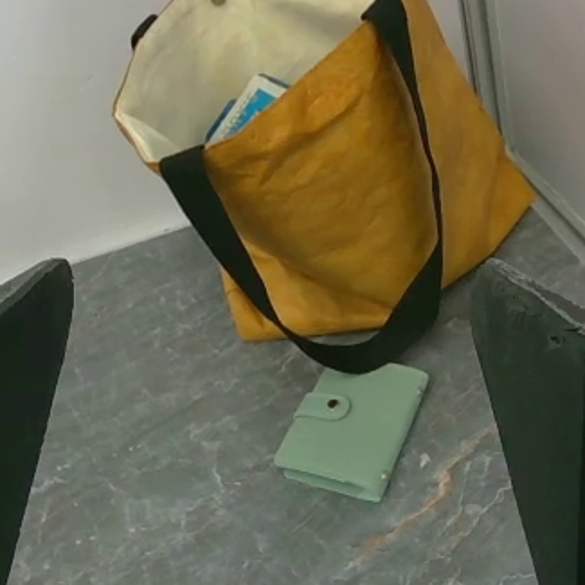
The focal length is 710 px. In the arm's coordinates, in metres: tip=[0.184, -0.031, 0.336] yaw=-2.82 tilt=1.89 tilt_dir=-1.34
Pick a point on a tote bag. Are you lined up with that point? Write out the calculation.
Tote bag: pixel (335, 173)
Spot straight below the gripper: below the image
Offset right in the image: about 0.003 m
Offset up in the image: about 0.290 m
Image right, in the arm's axes = (cos(yaw), sin(yaw)) = (cos(-2.82), sin(-2.82)) = (-0.949, -0.316)
Image up, in the arm's axes = (-sin(yaw), cos(yaw)) = (0.316, -0.949)
Move = offset right * image right + offset up * image up = 0.003 * (-0.949, -0.316) + 0.290 * (0.316, -0.949) = (0.089, -0.276) m
Target = tip + move = (0.184, -0.031) + (0.089, -0.276) = (0.273, -0.307) m
Length of the move = sqrt(0.089^2 + (-0.276)^2) = 0.290 m
Lined up (within 0.02 m)? 0.290 >= 0.02, so no
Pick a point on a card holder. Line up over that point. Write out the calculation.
Card holder: pixel (355, 431)
Spot straight below the gripper: below the image
Offset right in the image: about -0.028 m
Offset up in the image: about 0.213 m
Image right, in the arm's axes = (cos(yaw), sin(yaw)) = (cos(-2.82), sin(-2.82)) = (-0.949, -0.316)
Image up, in the arm's axes = (-sin(yaw), cos(yaw)) = (0.316, -0.949)
Move = offset right * image right + offset up * image up = -0.028 * (-0.949, -0.316) + 0.213 * (0.316, -0.949) = (0.094, -0.193) m
Target = tip + move = (0.184, -0.031) + (0.094, -0.193) = (0.278, -0.224) m
Length of the move = sqrt(0.094^2 + (-0.193)^2) = 0.215 m
Lined up already (within 0.02 m)? 0.215 >= 0.02, so no
